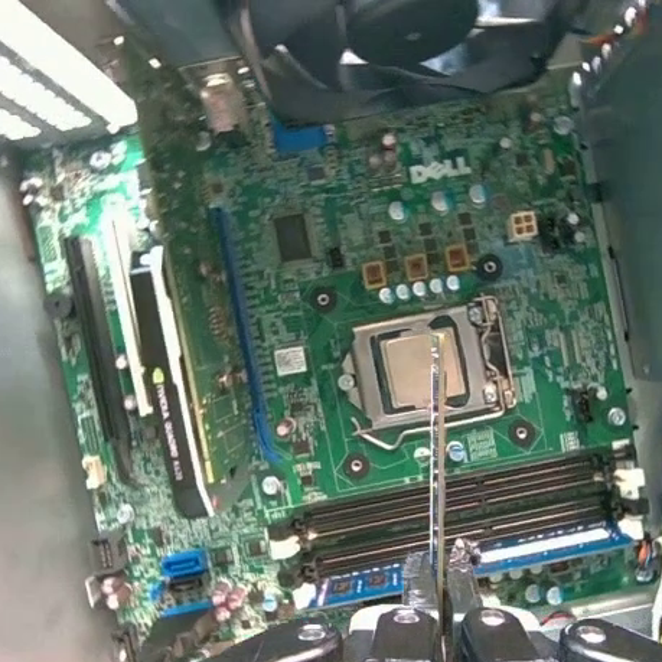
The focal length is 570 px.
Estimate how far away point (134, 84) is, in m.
0.184
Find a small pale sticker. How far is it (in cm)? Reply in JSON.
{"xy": [290, 359], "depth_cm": 25.5}
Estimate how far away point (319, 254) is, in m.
0.254
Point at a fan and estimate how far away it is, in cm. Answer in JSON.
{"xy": [332, 61], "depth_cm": 17.9}
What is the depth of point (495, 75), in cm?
19.5
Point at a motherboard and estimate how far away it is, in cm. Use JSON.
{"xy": [254, 281], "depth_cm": 25.5}
